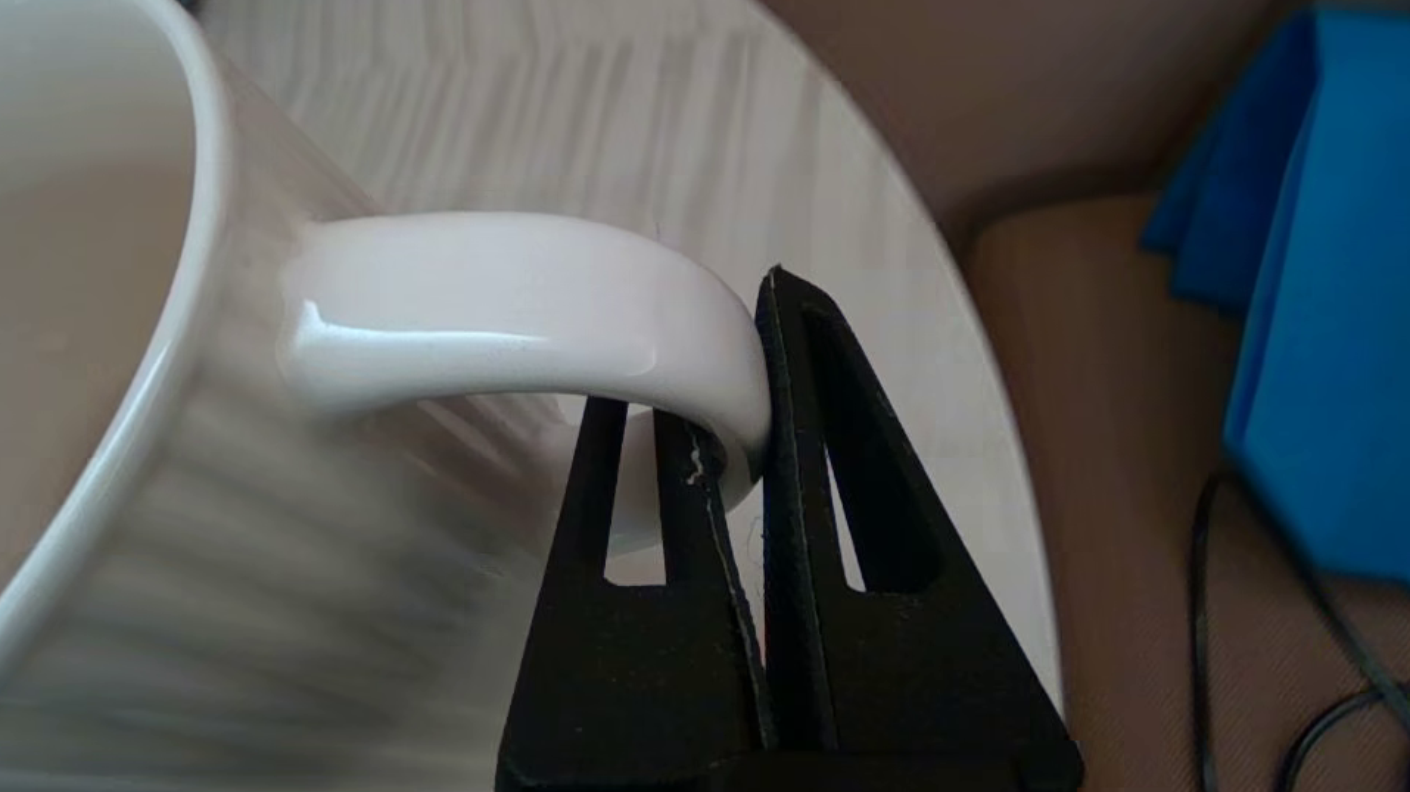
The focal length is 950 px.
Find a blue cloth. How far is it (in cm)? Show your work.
Pixel: (1376, 215)
Endpoints: (1369, 16), (1369, 574)
Size in pixels = 574 - 16 = 558 px
Actual size ~ 23.8 cm
Distance from the camera = focal length * actual size / size in pixels = 950 * 23.8 / 558 = 40.5 cm
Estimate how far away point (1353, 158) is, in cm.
38.7
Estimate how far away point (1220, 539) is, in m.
0.483
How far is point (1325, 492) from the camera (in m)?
0.404
